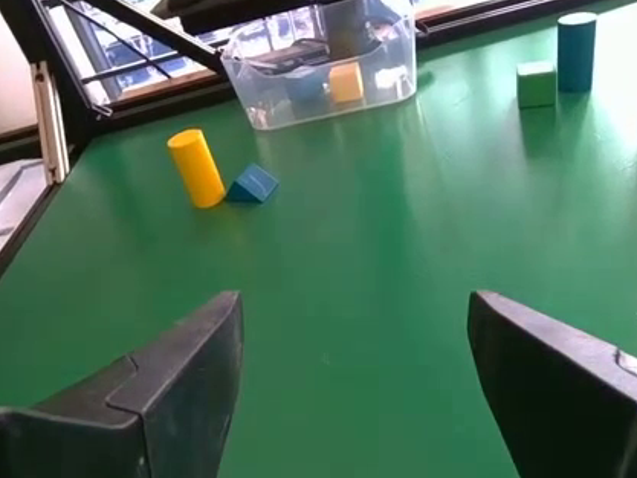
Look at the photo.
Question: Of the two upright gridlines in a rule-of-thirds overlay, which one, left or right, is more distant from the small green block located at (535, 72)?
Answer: Left.

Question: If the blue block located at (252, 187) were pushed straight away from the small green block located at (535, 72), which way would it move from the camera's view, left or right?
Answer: Left.

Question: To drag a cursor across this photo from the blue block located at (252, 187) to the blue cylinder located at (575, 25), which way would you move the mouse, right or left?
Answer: Right.

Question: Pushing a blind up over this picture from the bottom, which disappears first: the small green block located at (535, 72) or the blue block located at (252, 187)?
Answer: The blue block.

